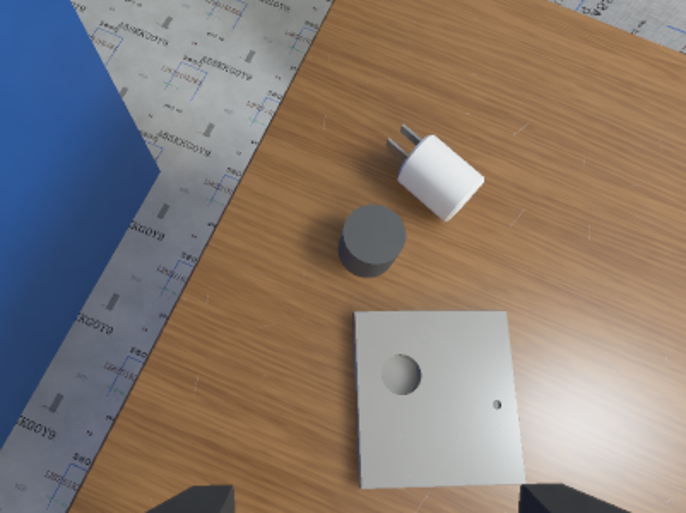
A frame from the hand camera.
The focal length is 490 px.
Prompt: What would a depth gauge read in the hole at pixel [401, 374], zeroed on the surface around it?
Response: About 0.8 cm.

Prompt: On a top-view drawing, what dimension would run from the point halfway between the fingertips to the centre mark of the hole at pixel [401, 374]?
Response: About 5.6 cm.

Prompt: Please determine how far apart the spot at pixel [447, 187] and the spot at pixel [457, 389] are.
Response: About 10.9 cm.

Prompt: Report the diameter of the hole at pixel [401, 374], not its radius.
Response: About 2.2 cm.

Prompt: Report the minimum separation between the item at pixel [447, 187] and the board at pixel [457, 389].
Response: About 5.3 cm.

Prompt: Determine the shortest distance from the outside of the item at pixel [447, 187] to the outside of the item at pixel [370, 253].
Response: About 2.5 cm.

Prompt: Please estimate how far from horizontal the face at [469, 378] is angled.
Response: About 0°.

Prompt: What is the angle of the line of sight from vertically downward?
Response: About 19°.

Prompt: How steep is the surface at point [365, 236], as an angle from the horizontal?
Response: About 0°.

